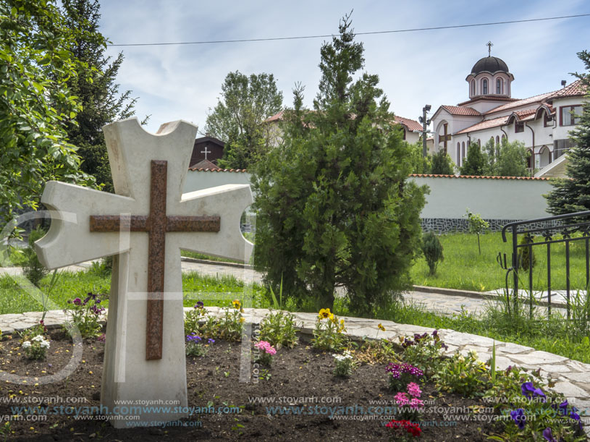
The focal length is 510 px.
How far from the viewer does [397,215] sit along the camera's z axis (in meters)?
5.21

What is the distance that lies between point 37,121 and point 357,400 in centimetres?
266

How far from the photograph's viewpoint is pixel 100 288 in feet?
23.3

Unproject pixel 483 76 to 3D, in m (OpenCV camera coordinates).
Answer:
(18.20, -14.01, 49.64)

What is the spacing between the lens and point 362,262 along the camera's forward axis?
5.26 m

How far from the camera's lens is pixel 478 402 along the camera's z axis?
2869 mm

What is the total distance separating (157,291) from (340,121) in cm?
355

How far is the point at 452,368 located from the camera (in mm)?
3137

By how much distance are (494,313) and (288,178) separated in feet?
8.45

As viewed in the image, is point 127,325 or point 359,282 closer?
point 127,325

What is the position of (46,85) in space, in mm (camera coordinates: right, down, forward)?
(-1912, -1042, 3857)

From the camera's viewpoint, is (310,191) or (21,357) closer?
(21,357)

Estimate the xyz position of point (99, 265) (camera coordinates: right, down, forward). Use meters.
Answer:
(-3.76, 0.85, 9.67)

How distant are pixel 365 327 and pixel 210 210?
204cm

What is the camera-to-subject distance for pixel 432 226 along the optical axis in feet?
61.0

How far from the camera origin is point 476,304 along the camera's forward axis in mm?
8030

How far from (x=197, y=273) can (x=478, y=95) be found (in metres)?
47.0

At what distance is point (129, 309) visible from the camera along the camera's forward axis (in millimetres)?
2626

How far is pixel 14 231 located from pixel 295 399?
293 cm

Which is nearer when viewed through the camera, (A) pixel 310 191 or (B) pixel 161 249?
(B) pixel 161 249

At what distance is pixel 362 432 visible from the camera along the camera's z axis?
99.6 inches

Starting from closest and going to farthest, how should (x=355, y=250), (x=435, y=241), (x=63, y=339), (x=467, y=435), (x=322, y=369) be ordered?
1. (x=467, y=435)
2. (x=322, y=369)
3. (x=63, y=339)
4. (x=355, y=250)
5. (x=435, y=241)

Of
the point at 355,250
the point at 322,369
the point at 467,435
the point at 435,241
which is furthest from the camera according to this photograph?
the point at 435,241
